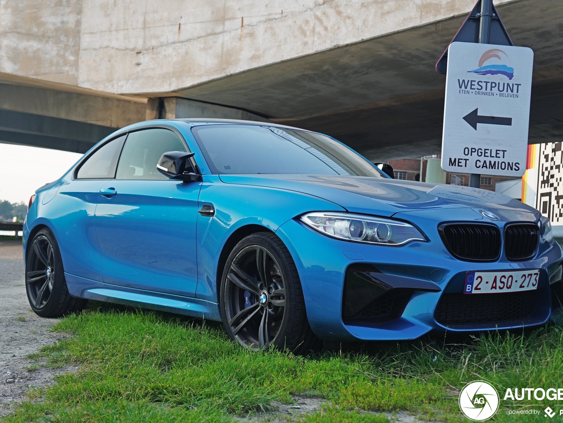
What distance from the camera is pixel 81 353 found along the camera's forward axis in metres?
3.76

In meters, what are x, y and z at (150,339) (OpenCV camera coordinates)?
(-0.77, 0.75, 3.90)

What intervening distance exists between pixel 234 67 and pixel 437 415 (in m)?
13.1

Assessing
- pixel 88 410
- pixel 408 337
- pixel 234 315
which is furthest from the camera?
pixel 234 315

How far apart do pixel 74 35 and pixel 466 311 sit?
16.7 m

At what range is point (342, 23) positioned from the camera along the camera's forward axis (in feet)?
42.2

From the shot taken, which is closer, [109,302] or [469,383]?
[469,383]

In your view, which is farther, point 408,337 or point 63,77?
point 63,77

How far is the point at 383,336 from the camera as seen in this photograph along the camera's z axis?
3.28 m

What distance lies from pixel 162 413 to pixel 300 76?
13.6 m

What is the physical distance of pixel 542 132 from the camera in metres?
23.5

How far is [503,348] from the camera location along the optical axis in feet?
11.3

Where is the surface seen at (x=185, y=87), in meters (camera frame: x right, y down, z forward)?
(-2.33, -3.02, 16.26)

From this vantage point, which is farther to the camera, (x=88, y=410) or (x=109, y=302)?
(x=109, y=302)

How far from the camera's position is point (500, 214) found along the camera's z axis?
3.70 metres

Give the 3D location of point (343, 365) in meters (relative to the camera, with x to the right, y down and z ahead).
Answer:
(0.31, 0.76, 3.29)

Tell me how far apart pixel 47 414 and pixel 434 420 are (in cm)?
156

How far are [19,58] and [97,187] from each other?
48.5ft

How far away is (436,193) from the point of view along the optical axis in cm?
390

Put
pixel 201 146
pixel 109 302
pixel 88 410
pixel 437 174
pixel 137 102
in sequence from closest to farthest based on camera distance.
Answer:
pixel 88 410 → pixel 201 146 → pixel 109 302 → pixel 137 102 → pixel 437 174

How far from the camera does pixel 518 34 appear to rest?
12028 millimetres

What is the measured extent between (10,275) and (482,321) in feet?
27.9

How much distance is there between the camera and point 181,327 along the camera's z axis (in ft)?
14.1
